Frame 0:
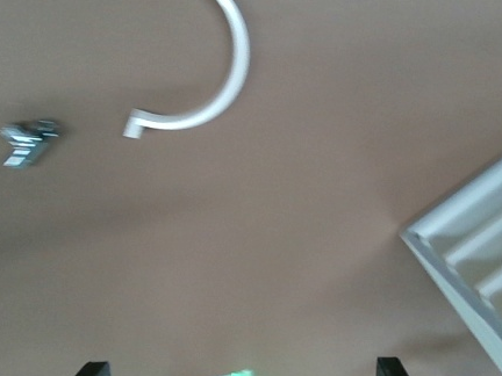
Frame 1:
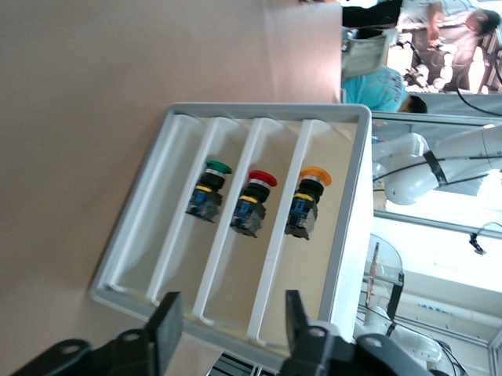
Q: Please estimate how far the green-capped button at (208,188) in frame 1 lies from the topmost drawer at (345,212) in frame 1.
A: Approx. 174 millimeters
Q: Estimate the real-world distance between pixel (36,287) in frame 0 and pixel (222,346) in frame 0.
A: Approx. 253 millimeters
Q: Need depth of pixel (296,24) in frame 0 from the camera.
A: Approx. 472 millimeters
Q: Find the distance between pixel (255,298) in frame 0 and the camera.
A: Approx. 603 millimeters
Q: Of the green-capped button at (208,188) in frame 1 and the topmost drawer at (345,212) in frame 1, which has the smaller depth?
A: The topmost drawer
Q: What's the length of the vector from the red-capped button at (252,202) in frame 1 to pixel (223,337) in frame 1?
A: Approx. 145 millimeters
